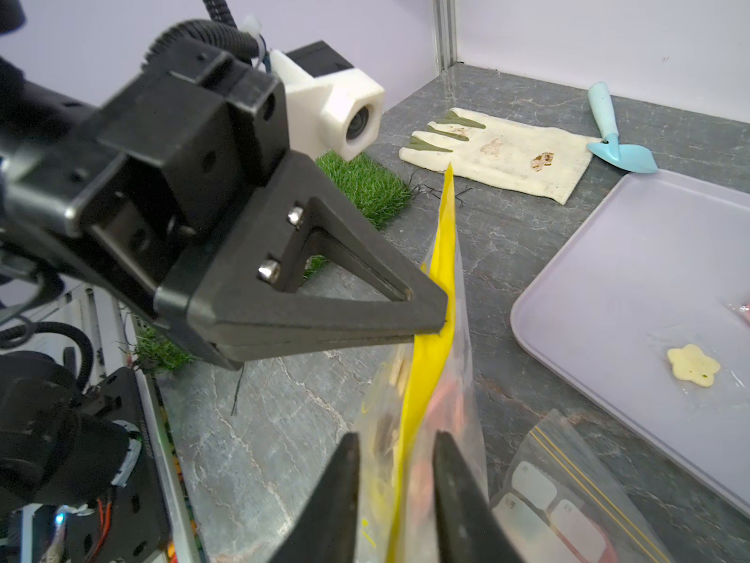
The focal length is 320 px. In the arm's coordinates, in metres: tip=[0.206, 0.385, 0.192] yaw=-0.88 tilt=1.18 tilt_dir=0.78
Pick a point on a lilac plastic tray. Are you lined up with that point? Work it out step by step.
Lilac plastic tray: at (683, 243)
Going straight down, the gripper lands at: (446, 517)
Offset right in the picture ≈ 0.254 m
Offset up in the picture ≈ 0.202 m
Picture right, in the arm's axes = (cos(yaw), sin(yaw)) = (cos(-0.88), sin(-0.88)) = (0.637, -0.771)
Picture up, in the arm's axes = (-sin(yaw), cos(yaw)) = (0.771, 0.637)
Move = offset right × picture right + offset up × picture up = 0.254 × (0.637, -0.771) + 0.202 × (0.771, 0.637) = (0.318, -0.067) m
Target = tip + move = (0.206, 0.385) + (0.318, -0.067) = (0.524, 0.318) m
Distance to move = √(0.318² + (-0.067)²) = 0.325 m
Lined up (within 0.02 m)? 0.325 ≥ 0.02, so no
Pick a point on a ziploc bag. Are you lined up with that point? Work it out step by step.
Ziploc bag: at (567, 514)
Going straight down, the gripper lands at: (446, 517)
Offset right in the picture ≈ 0.076 m
Offset up in the picture ≈ -0.002 m
Picture right, in the arm's axes = (cos(yaw), sin(yaw)) = (cos(-0.88), sin(-0.88)) = (0.637, -0.771)
Picture up, in the arm's axes = (-sin(yaw), cos(yaw)) = (0.771, 0.637)
Move = offset right × picture right + offset up × picture up = 0.076 × (0.637, -0.771) + (-0.002) × (0.771, 0.637) = (0.047, -0.060) m
Target = tip + move = (0.206, 0.385) + (0.047, -0.060) = (0.253, 0.325) m
Distance to move = √(0.047² + (-0.060)²) = 0.076 m
Lined up (within 0.02 m)? 0.076 ≥ 0.02, so no
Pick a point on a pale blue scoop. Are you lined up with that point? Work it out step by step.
Pale blue scoop: at (630, 157)
Going straight down, the gripper lands at: (446, 517)
Offset right in the picture ≈ 0.259 m
Offset up in the picture ≈ 0.329 m
Picture right, in the arm's axes = (cos(yaw), sin(yaw)) = (cos(-0.88), sin(-0.88)) = (0.637, -0.771)
Picture up, in the arm's axes = (-sin(yaw), cos(yaw)) = (0.771, 0.637)
Move = offset right × picture right + offset up × picture up = 0.259 × (0.637, -0.771) + 0.329 × (0.771, 0.637) = (0.419, 0.010) m
Target = tip + move = (0.206, 0.385) + (0.419, 0.010) = (0.625, 0.395) m
Distance to move = √(0.419² + 0.010²) = 0.419 m
Lined up (within 0.02 m)? 0.419 ≥ 0.02, so no
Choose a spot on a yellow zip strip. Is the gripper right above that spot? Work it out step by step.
Yellow zip strip: at (589, 493)
Going straight down, the gripper lands at: (446, 517)
Offset right in the picture ≈ 0.100 m
Offset up in the picture ≈ 0.012 m
Picture right, in the arm's axes = (cos(yaw), sin(yaw)) = (cos(-0.88), sin(-0.88)) = (0.637, -0.771)
Picture up, in the arm's axes = (-sin(yaw), cos(yaw)) = (0.771, 0.637)
Move = offset right × picture right + offset up × picture up = 0.100 × (0.637, -0.771) + 0.012 × (0.771, 0.637) = (0.073, -0.069) m
Target = tip + move = (0.206, 0.385) + (0.073, -0.069) = (0.279, 0.316) m
Distance to move = √(0.073² + (-0.069)²) = 0.100 m
Lined up (within 0.02 m)? 0.100 ≥ 0.02, so no
